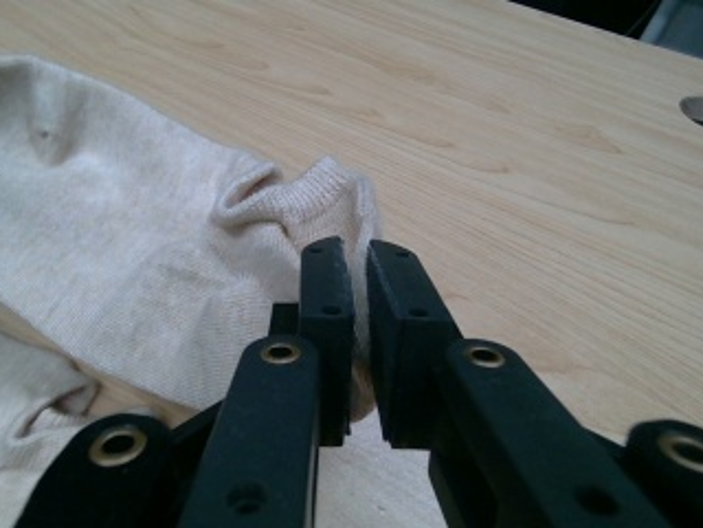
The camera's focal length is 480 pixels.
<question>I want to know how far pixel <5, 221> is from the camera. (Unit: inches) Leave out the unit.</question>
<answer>5.1</answer>
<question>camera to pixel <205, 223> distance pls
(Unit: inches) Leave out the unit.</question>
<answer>5.1</answer>
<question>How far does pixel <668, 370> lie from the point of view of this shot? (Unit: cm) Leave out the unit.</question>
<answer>18.8</answer>
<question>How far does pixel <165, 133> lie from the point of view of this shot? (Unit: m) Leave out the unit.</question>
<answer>0.156</answer>
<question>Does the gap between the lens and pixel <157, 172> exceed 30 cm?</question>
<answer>No</answer>
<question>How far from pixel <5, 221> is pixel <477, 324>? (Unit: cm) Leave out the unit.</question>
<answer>16.5</answer>
